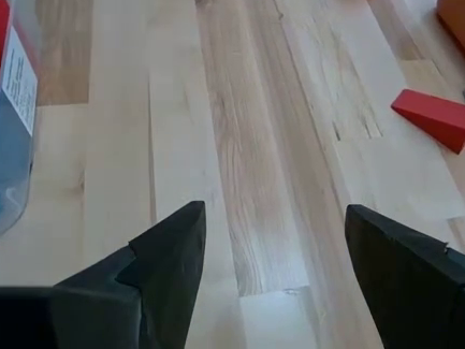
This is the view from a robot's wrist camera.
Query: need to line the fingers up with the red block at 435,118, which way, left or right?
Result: Right.
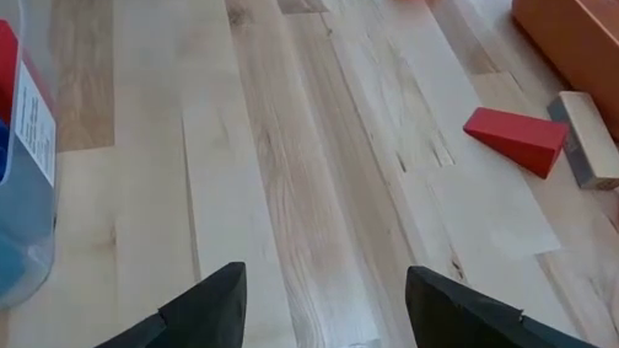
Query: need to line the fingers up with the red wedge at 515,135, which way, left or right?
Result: Right.
